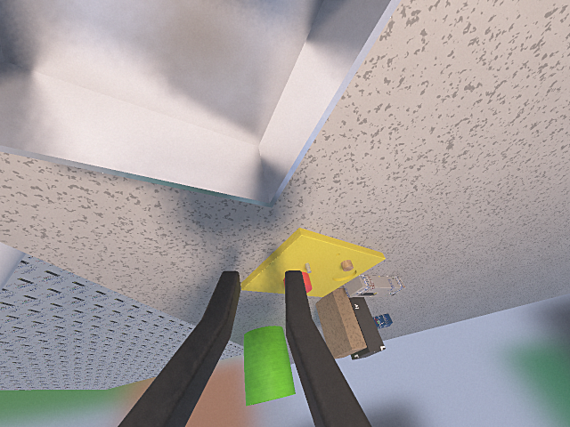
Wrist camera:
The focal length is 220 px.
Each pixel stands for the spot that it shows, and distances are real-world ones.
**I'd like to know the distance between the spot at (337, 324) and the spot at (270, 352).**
15 centimetres

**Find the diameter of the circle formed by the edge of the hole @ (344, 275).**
3 centimetres

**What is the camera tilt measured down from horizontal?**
40°

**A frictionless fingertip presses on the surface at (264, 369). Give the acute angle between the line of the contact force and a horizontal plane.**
1°

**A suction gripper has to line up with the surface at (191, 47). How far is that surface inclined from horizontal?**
0°

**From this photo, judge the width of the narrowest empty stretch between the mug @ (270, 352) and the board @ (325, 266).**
15 centimetres

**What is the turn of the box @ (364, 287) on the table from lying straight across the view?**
26°

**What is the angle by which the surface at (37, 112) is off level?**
90°

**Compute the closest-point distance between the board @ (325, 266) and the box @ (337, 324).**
1 centimetre

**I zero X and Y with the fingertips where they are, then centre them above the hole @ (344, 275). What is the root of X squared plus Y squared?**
17 centimetres

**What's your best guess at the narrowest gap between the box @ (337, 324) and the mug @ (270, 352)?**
10 centimetres

